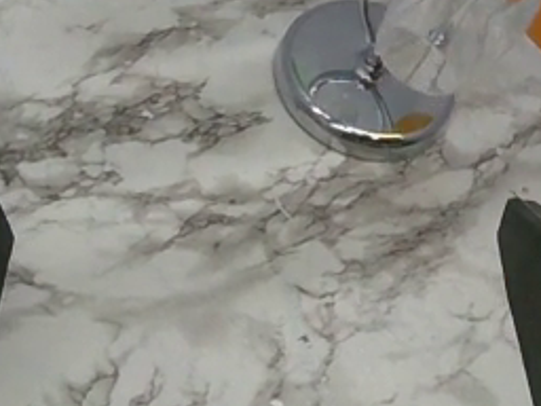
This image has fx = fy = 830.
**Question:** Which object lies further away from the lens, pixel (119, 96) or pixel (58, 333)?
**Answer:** Pixel (119, 96) is the farther one.

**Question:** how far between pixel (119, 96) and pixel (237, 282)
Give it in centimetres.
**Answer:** Around 16.5 centimeters.

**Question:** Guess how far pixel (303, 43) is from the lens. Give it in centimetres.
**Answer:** It's about 64.5 centimeters away.

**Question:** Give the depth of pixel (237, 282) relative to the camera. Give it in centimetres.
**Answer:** Looks like 55.9 centimeters.

